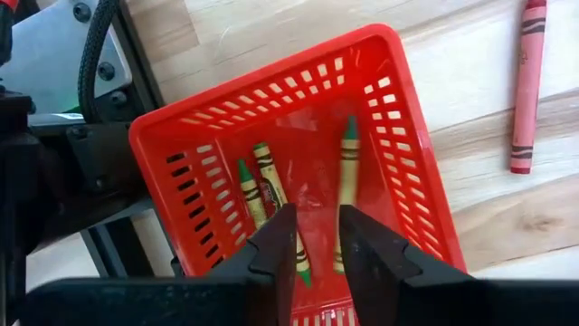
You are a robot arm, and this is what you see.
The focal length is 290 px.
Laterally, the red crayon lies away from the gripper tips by 0.108 metres right.
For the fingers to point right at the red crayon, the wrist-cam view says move up.
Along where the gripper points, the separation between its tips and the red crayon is 0.054 metres.
